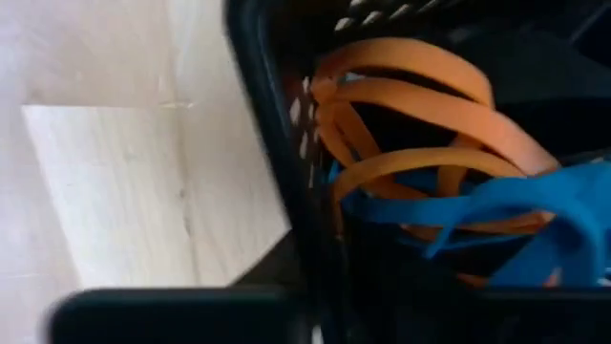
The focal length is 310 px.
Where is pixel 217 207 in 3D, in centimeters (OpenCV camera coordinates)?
(-3.1, 1.3, 11.1)

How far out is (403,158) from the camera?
70mm

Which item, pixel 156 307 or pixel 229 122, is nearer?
pixel 156 307

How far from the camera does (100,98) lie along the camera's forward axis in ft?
0.306

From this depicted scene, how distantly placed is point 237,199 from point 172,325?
0.255ft

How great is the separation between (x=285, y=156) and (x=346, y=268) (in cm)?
4.5

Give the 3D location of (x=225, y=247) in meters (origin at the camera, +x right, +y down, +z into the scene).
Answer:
(-0.030, 0.029, 0.118)

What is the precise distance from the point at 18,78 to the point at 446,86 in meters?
0.116

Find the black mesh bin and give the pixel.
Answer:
(277, 162)

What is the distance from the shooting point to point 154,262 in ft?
0.389

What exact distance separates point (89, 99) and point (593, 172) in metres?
0.127

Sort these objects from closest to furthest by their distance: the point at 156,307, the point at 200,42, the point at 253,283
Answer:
the point at 156,307, the point at 253,283, the point at 200,42

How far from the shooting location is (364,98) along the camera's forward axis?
0.071 metres

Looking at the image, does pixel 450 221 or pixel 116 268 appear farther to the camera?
pixel 116 268

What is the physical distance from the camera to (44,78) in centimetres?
9.0

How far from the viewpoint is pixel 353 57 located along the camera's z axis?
68mm

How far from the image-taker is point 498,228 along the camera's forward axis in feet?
0.226

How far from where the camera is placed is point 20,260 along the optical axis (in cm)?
11.4
